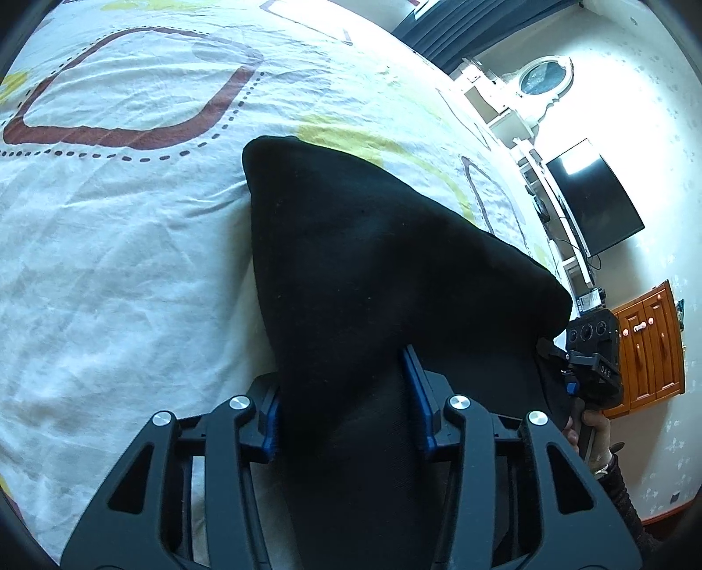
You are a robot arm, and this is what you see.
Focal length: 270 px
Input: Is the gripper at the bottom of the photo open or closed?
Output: It is open
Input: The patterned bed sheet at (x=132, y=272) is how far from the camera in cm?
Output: Approximately 8.2 centimetres.
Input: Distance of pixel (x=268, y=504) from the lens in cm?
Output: Close to 8.0 centimetres.
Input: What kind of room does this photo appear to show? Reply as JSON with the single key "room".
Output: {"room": "bedroom"}
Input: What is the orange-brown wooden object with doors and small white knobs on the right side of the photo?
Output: It is a wooden cabinet.
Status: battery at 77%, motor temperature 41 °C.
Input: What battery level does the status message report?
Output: 77%
